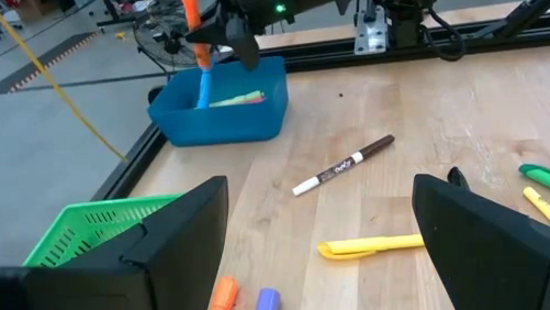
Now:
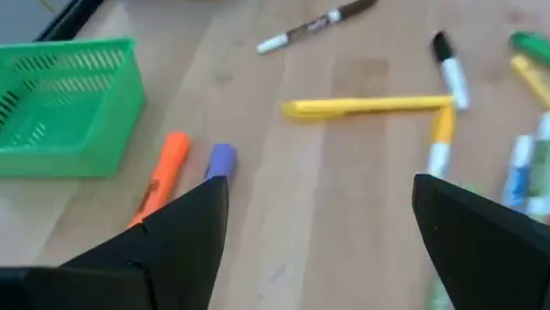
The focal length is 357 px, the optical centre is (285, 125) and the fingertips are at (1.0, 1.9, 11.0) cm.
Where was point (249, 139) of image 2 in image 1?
[291, 282]
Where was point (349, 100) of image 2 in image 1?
[378, 239]
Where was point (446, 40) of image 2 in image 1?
[459, 174]
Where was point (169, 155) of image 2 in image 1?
[220, 300]
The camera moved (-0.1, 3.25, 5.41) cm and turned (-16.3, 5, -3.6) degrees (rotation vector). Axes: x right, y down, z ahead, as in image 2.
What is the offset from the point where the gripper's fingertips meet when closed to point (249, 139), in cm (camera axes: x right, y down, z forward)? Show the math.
In image 1: (291, 282)
Lens distortion: small
Corrected for the turn = (291, 282) rotated by (16.3, -5, 3.6) degrees = (254, 171)
Disparity in y = 171 - 139 = 32 px
Pixels from centre = 171 - 125 = 46 px
Depth = (focal length * move down - pixels from centre * move ahead) / disparity = (357 * 3.25 - 46 * 5.41) / 32 = (1160.25 - 248.86) / 32 = 911.39 / 32 = 28.5 cm
Right of the camera = (x - centre x) * depth / focal length = (249 - 285) * 28.5 / 357 = -2.9 cm
Down from the camera = (y - centre y) * depth / focal length = (139 - 125) * 28.5 / 357 = 1.1 cm
Offset = (right, down, depth) - fingertips = (-2.9, 1.1, 28.5) - (1.0, 1.9, 11.0) = (-3.9, -0.8, 17.5) cm
Between the fingers? no
